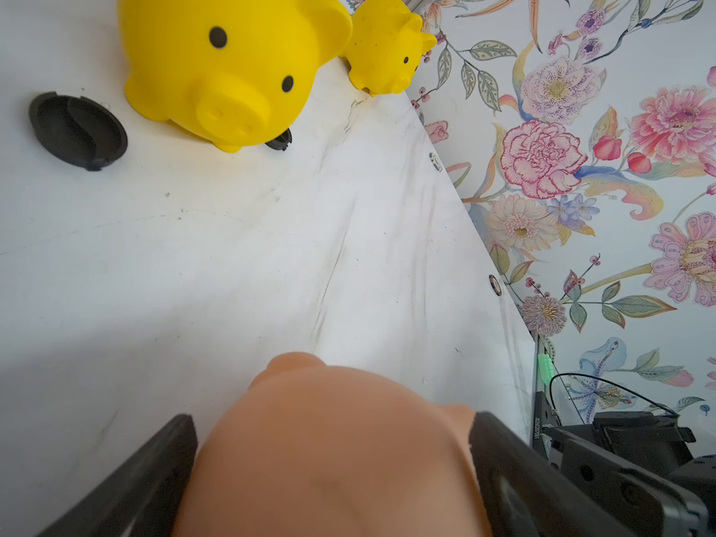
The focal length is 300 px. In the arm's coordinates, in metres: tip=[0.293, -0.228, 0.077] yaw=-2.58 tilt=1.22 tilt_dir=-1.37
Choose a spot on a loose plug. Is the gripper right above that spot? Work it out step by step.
Loose plug: pixel (78, 132)
Where the gripper would land: (334, 432)
Gap right in the image: about -0.102 m
Gap up in the image: about 0.114 m
Image right, in the arm's axes = (cos(yaw), sin(yaw)) = (cos(-2.58), sin(-2.58)) = (-0.846, -0.533)
Image up, in the arm's axes = (-sin(yaw), cos(yaw)) = (0.533, -0.846)
Move = gap right * image right + gap up * image up = -0.102 * (-0.846, -0.533) + 0.114 * (0.533, -0.846) = (0.147, -0.042) m
Target = tip + move = (0.293, -0.228) + (0.147, -0.042) = (0.440, -0.270) m
Distance to move = sqrt(0.147^2 + (-0.042)^2) = 0.153 m
Lined up (within 0.02 m)? 0.153 >= 0.02, so no
